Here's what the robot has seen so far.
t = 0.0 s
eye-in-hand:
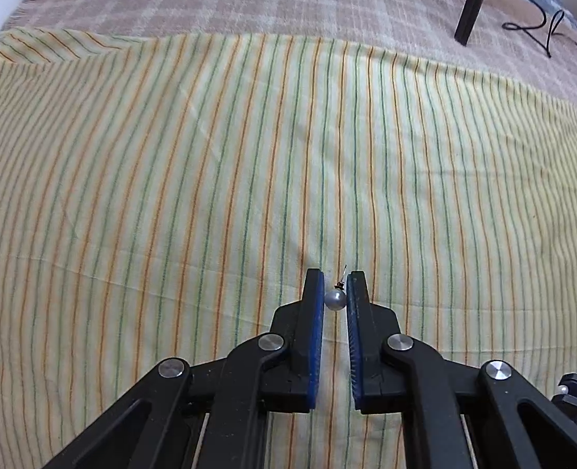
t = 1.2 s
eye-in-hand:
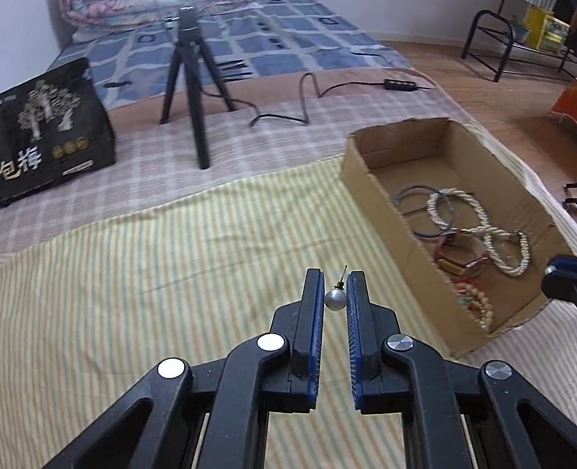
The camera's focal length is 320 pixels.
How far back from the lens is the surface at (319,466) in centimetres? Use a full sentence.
Along the camera's viewing axis, the surface at (319,466) is 19.9 centimeters out.

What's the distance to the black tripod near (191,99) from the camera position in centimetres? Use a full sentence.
The distance from the camera to the black tripod near (191,99) is 36.1 centimeters.

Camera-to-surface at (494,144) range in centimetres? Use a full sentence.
The estimated depth of the surface at (494,144) from the camera is 43.4 centimeters.

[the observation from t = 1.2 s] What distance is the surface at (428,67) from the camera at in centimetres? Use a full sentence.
From where the picture was taken, the surface at (428,67) is about 141.3 centimeters away.

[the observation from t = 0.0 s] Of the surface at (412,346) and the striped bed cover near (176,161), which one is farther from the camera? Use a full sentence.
Measured from the camera, the farther of the striped bed cover near (176,161) and the surface at (412,346) is the striped bed cover near (176,161).

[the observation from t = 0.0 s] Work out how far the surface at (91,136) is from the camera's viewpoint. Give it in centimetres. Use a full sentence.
Looking through the camera, the surface at (91,136) is about 15.5 centimeters away.

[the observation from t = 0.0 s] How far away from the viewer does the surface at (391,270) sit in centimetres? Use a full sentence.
The surface at (391,270) appears at a camera distance of 15.7 centimeters.

